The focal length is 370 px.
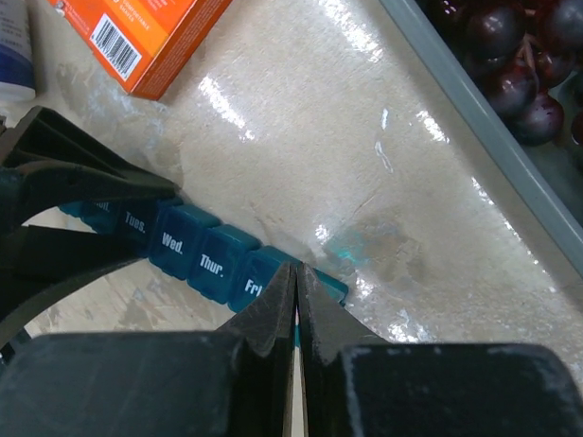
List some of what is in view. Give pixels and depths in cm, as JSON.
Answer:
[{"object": "containers", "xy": [193, 253], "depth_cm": 21.3}]

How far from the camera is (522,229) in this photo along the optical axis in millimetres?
172

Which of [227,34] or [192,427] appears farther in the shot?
[227,34]

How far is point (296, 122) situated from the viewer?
20.5cm

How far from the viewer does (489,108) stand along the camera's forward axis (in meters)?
0.116

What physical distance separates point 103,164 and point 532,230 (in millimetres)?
217

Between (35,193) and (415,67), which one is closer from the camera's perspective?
(35,193)

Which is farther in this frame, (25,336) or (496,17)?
(25,336)

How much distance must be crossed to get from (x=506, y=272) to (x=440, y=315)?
39mm

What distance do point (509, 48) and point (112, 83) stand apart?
22.8cm

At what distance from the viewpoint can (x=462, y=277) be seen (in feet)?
0.607

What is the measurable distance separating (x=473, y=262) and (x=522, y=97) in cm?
8.1

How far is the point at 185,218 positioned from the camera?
8.32 inches

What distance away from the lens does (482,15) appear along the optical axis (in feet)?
0.436

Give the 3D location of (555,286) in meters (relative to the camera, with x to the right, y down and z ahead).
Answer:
(0.125, 0.032, 0.171)

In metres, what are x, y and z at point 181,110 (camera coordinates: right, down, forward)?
(-0.067, -0.066, 0.230)

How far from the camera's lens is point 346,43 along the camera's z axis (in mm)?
190

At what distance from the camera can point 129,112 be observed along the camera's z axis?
0.244 m
